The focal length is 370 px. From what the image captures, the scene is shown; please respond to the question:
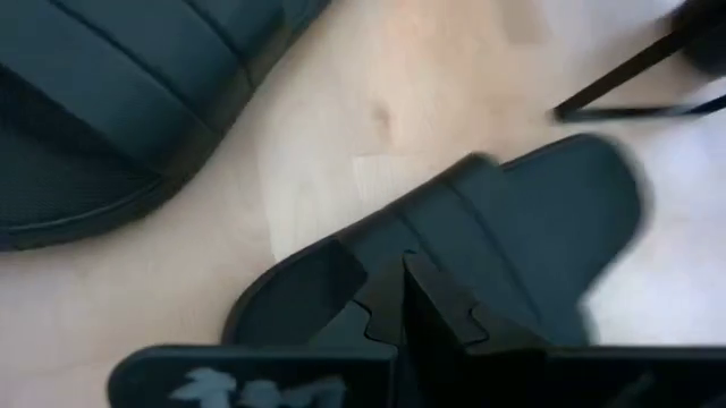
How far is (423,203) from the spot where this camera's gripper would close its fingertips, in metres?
0.04

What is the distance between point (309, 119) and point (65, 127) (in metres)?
0.10

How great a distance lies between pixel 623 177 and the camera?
225 millimetres

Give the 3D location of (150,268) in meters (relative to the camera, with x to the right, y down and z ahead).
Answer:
(-0.090, 0.027, 0.153)

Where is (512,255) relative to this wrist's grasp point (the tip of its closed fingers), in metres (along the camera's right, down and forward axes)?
(0.047, 0.001, 0.033)

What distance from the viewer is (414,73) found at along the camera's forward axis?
9.00 inches

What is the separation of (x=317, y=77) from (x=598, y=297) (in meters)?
0.23

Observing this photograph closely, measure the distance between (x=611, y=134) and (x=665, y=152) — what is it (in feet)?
0.20

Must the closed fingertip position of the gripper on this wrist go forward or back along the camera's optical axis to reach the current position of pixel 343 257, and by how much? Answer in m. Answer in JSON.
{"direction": "forward", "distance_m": 0.026}

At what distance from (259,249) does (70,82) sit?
0.09m

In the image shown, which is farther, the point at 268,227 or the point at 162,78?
the point at 268,227

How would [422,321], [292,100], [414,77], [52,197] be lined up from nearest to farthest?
[422,321]
[52,197]
[292,100]
[414,77]

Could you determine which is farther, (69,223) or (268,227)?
(268,227)

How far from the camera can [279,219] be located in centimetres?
17.7

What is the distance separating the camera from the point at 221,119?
145 millimetres

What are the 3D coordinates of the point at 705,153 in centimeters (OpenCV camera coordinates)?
(30.6, -4.6, 32.7)

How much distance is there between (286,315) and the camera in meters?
0.13

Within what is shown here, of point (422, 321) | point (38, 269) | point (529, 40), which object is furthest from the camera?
point (529, 40)

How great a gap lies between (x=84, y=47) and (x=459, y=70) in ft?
0.67

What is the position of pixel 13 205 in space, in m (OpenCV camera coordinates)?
(-0.111, 0.000, 0.115)

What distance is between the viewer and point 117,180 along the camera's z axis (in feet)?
0.42

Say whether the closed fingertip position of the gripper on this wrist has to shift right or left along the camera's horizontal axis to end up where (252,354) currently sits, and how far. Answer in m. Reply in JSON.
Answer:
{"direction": "left", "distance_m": 0.021}

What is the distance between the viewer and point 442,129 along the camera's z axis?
226 mm

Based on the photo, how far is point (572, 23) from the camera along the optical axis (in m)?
0.30

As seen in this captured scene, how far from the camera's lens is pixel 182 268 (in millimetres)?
157

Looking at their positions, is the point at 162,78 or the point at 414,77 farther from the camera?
the point at 414,77

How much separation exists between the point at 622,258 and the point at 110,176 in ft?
0.99
